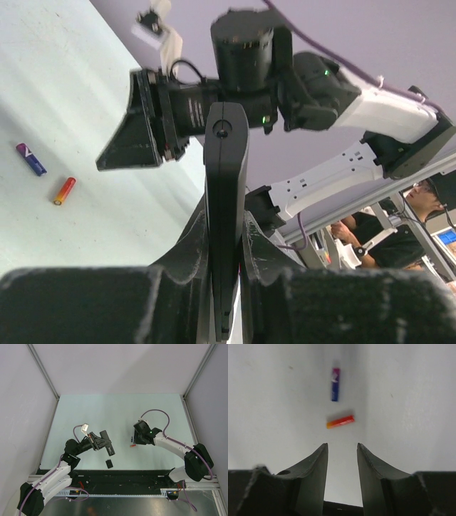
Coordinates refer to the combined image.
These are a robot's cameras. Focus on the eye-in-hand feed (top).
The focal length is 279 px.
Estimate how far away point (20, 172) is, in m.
0.318
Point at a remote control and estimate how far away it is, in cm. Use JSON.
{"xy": [225, 165], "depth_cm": 8.3}
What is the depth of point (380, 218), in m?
0.952
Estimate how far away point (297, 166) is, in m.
0.835
